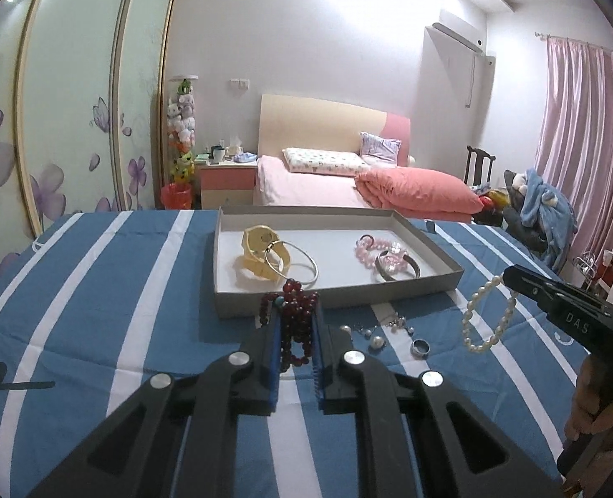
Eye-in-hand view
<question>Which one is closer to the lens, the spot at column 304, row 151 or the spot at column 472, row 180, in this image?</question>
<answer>Looks like the spot at column 304, row 151.</answer>
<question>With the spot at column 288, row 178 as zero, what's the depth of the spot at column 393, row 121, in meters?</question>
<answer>0.51 meters more distance.</answer>
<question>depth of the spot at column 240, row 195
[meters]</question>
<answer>Maybe 1.98 meters.</answer>
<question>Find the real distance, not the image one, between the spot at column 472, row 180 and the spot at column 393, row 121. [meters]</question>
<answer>~1.14 meters</answer>
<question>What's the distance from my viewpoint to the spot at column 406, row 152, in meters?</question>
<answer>The camera is 2.35 meters from the spot at column 406, row 152.</answer>
